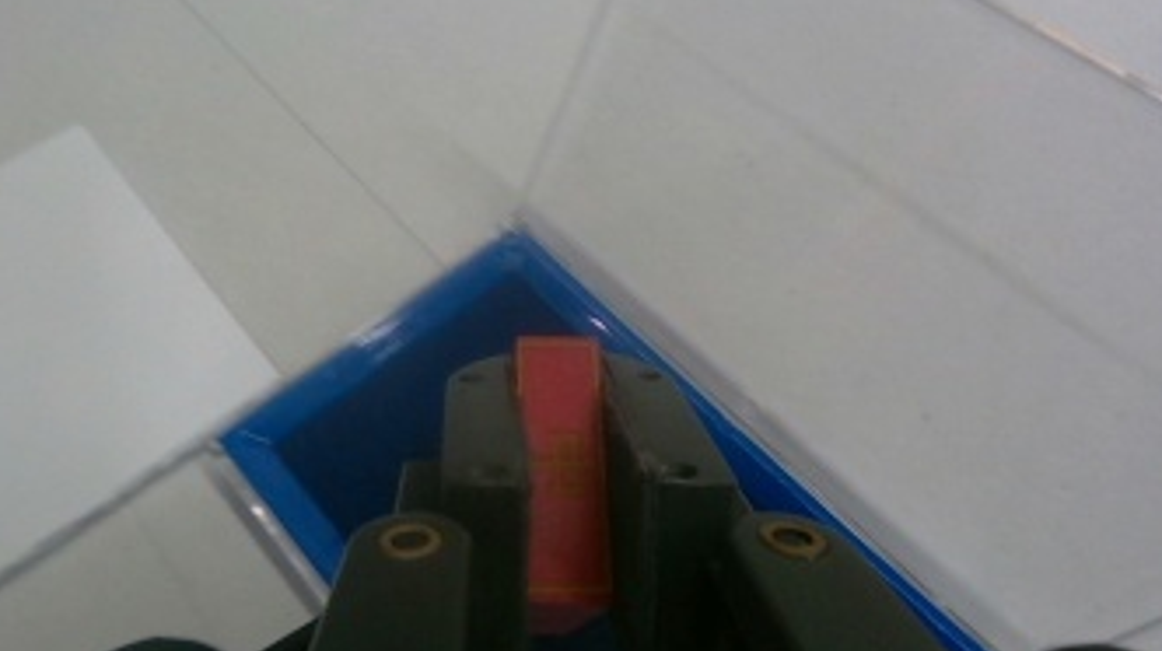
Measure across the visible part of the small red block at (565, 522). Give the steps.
Physical span ≈ 3.8 cm
Endpoints: (558, 336), (569, 626)
Span in the image = √((569 - 558)² + (626 - 336)²) = 290 px
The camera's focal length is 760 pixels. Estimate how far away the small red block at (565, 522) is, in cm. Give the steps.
Depth = focal length · physical span / span in the image = 760 · 3.8 / 290 = 10.0 cm
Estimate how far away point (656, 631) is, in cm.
7.7
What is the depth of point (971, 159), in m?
0.210
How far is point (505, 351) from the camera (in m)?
0.164
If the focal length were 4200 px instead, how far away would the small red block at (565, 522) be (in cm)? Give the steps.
Depth = focal length · physical span / span in the image = 4200 · 3.8 / 290 = 55.0 cm
